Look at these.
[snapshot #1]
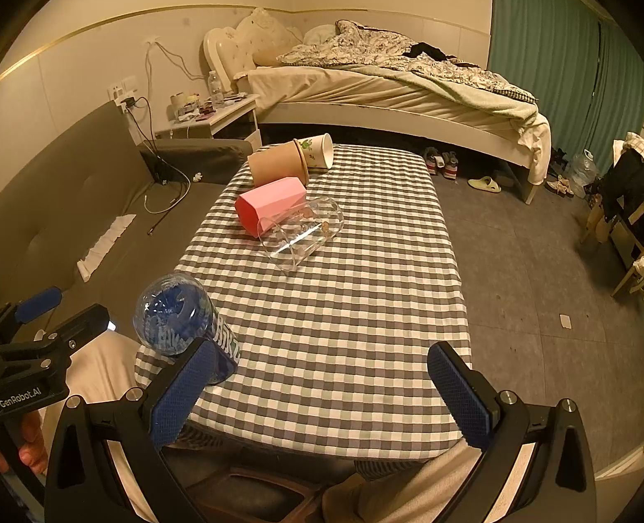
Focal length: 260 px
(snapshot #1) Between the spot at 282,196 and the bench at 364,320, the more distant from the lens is the spot at 282,196.
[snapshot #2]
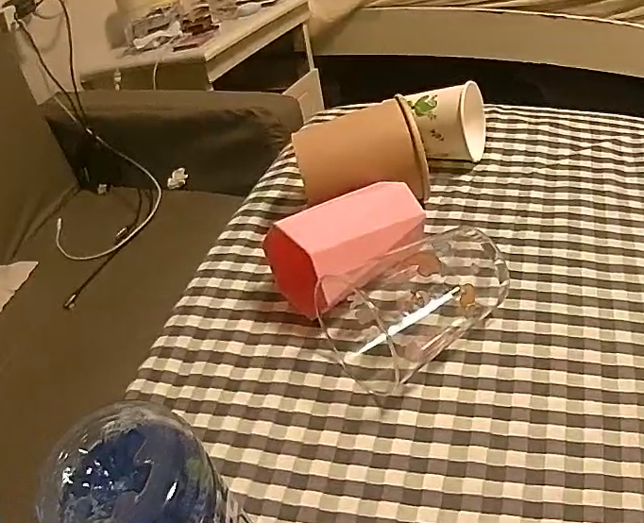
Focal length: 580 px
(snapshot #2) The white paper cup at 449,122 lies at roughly 0.461 m from the camera.
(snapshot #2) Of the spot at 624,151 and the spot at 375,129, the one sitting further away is the spot at 624,151.
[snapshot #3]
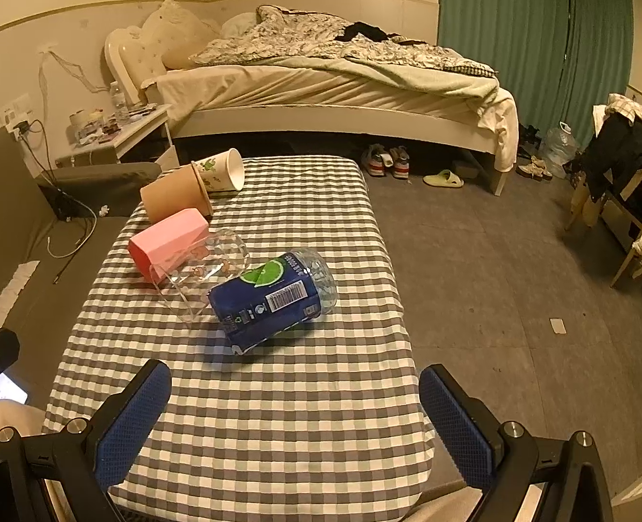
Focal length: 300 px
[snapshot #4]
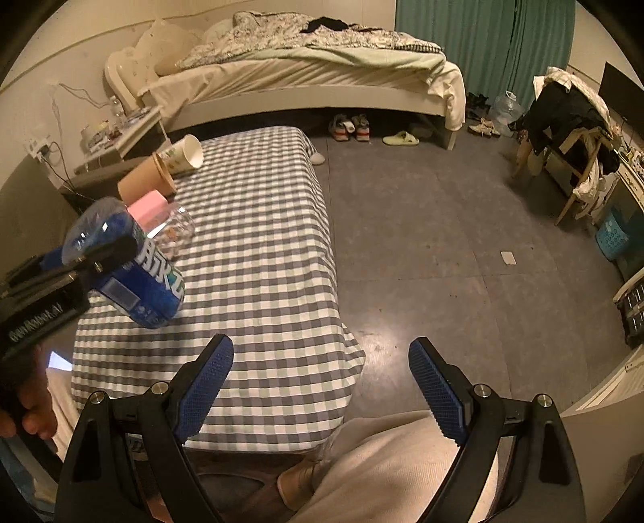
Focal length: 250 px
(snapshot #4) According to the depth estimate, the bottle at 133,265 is 0.138 m from the camera.
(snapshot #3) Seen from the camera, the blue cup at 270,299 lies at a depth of 0.248 m.
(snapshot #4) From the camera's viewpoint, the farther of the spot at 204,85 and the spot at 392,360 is the spot at 204,85.
